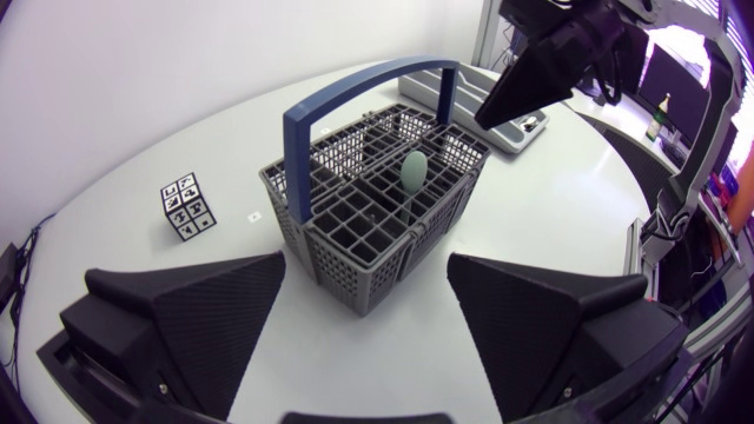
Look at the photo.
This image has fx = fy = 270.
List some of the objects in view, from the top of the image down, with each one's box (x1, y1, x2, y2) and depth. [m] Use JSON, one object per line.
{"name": "gray dishwasher cutlery basket", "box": [260, 57, 490, 316], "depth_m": 0.220}
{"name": "green spoon", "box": [401, 151, 428, 225], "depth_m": 0.226}
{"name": "black and white cube", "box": [161, 173, 216, 241], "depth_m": 0.290}

